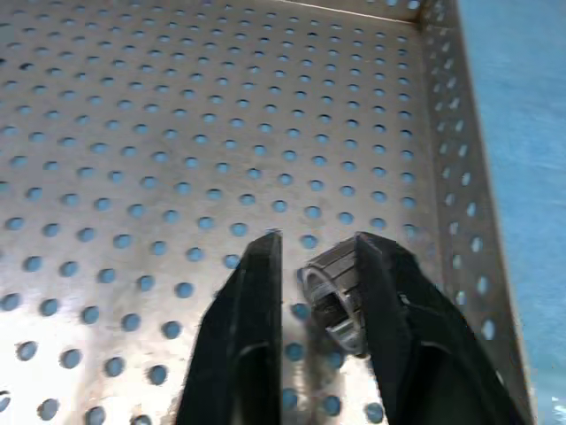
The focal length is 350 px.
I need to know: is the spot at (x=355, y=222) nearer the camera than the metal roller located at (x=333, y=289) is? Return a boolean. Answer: false
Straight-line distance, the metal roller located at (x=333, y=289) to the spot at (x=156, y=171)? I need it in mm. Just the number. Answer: 97
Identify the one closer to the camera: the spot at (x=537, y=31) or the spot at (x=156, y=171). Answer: spot at (x=156, y=171)
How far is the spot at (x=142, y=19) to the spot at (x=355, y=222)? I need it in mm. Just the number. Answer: 180
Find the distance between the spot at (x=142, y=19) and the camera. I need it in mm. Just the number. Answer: 209
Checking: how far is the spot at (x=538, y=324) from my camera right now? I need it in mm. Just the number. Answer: 132
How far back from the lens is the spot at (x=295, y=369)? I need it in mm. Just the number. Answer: 117
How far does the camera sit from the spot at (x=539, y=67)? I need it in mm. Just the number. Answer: 217
